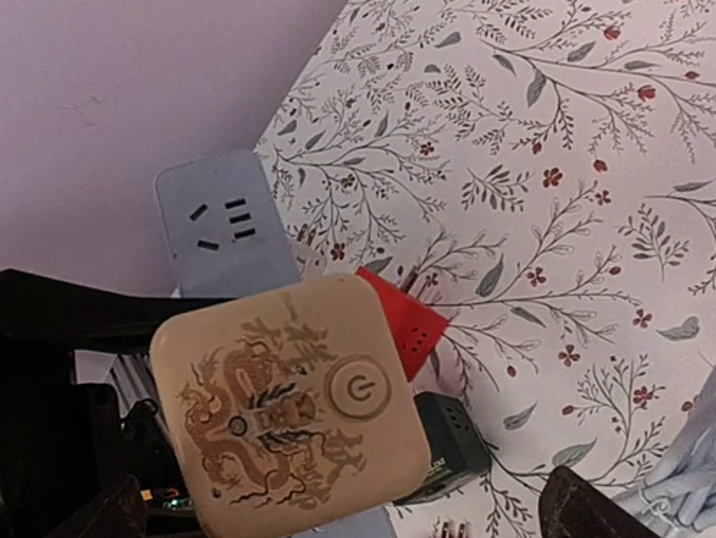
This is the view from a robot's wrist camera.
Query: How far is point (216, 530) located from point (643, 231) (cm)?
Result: 31.3 cm.
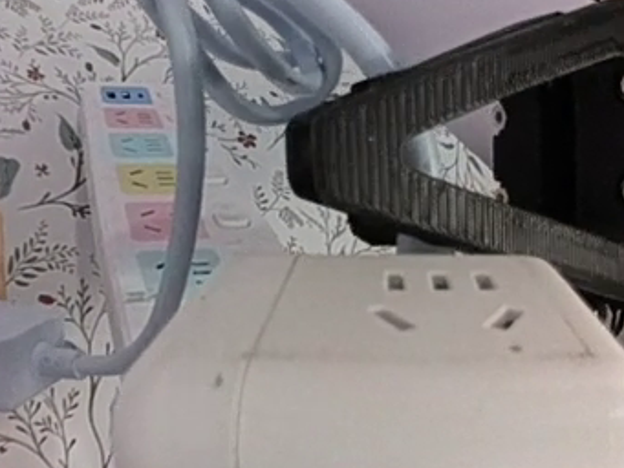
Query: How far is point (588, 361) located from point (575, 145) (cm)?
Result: 7.8 cm.
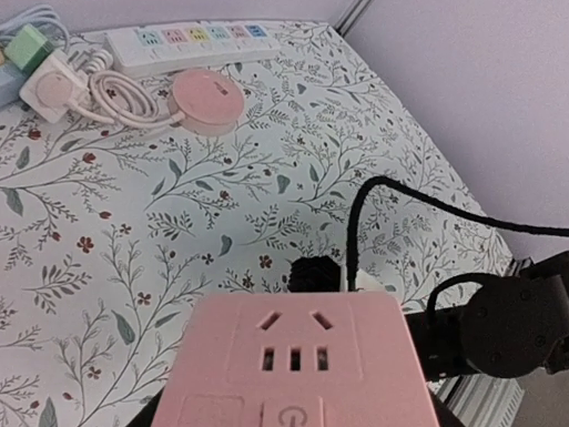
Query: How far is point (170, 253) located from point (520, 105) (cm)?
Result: 73.3 cm.
